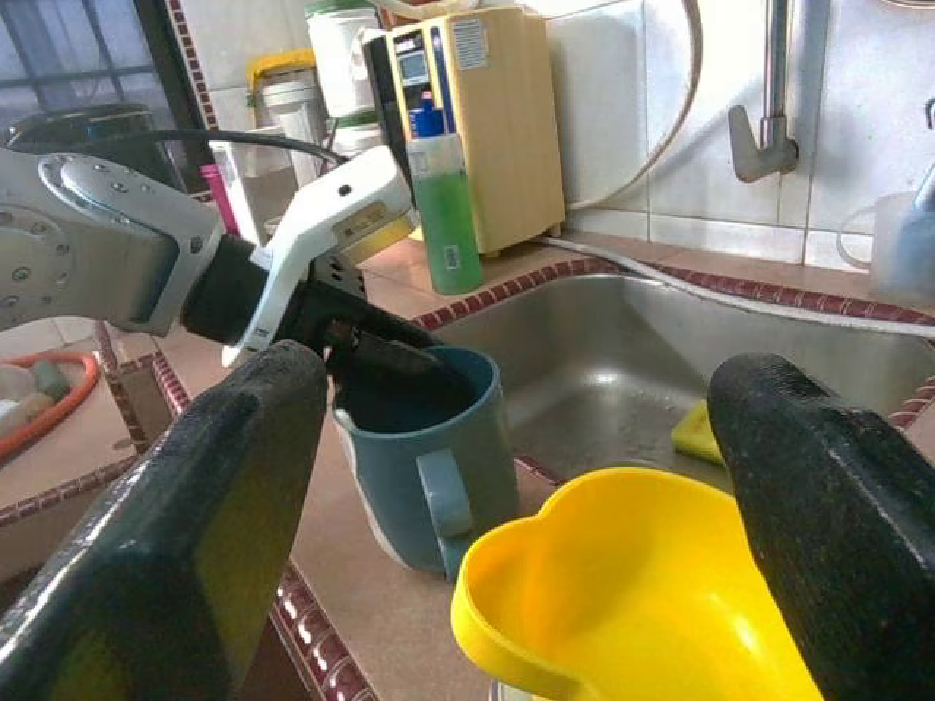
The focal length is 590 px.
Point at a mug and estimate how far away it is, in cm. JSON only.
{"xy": [436, 485], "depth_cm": 23.0}
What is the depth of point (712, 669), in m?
0.200
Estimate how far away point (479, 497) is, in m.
0.262
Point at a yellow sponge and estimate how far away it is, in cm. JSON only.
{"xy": [693, 437], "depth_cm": 58.4}
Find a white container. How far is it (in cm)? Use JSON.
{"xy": [336, 32], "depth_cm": 85.3}
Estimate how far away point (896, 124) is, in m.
0.491
